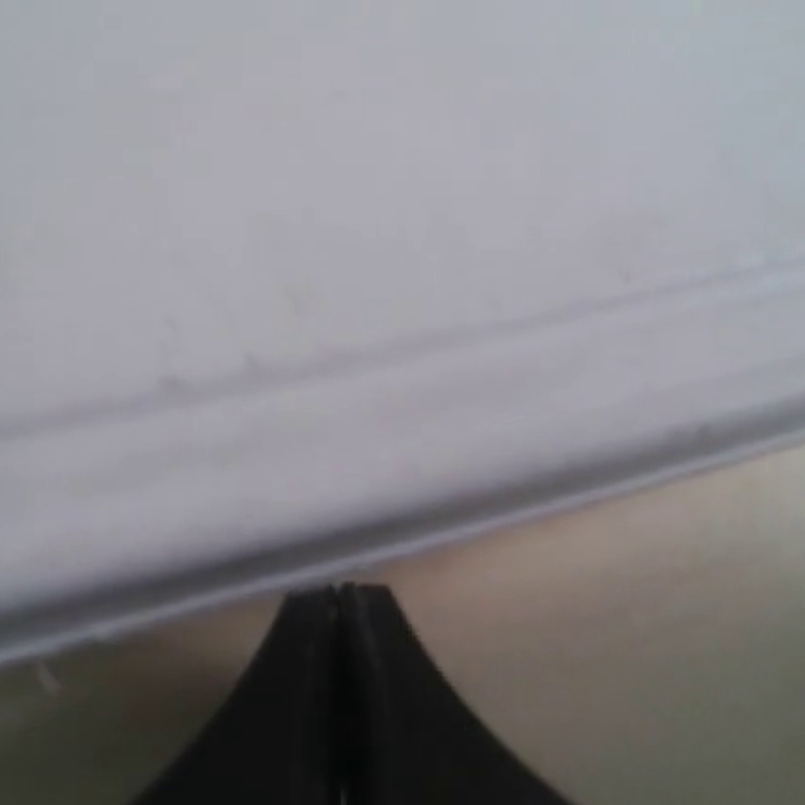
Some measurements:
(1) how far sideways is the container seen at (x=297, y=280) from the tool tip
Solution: 0.7 centimeters to the left
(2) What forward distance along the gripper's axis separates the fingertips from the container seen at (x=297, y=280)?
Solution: roughly 6.0 centimeters
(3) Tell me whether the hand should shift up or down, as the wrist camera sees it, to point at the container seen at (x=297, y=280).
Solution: up
